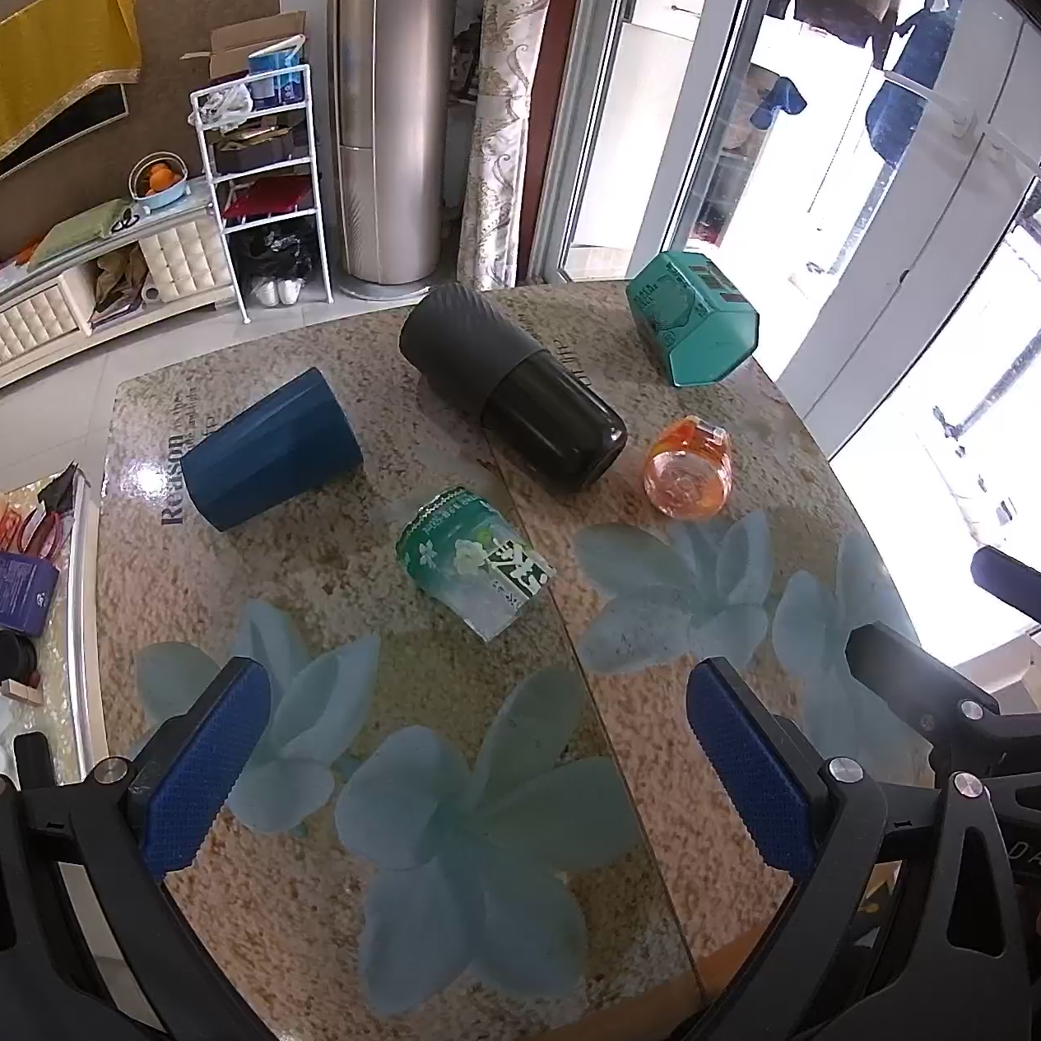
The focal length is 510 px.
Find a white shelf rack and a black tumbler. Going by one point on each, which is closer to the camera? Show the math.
White shelf rack: pixel (207, 158), depth ≈ 96.5 cm
Black tumbler: pixel (481, 363), depth ≈ 33.6 cm
Depths: 33.6 < 96.5
Closer to the camera: black tumbler
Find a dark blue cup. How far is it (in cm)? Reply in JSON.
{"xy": [285, 444], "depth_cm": 30.0}
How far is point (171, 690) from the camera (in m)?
0.273
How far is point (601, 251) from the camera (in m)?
1.655
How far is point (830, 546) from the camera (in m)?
0.373
